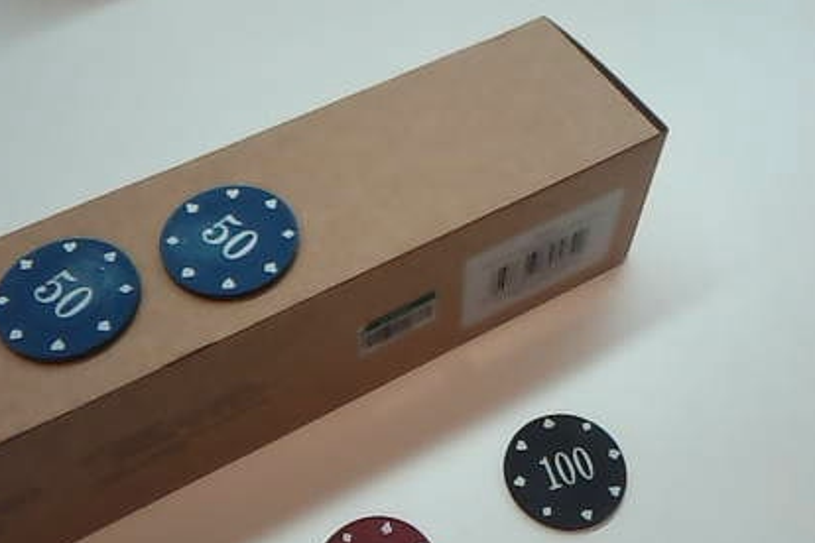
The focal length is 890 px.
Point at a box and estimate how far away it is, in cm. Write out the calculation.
Pixel: (473, 185)
Opposite edges: (110, 193), (243, 452)
Size in pixels = sqrt((243 - 110)^2 + (452 - 193)^2) = 291 px
Actual size: about 9.0 cm
Depth = focal length * actual size / size in pixels = 890 * 9.0 / 291 = 27.5 cm
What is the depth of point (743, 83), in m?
0.378
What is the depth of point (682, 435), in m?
0.292
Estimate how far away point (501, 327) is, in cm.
31.5
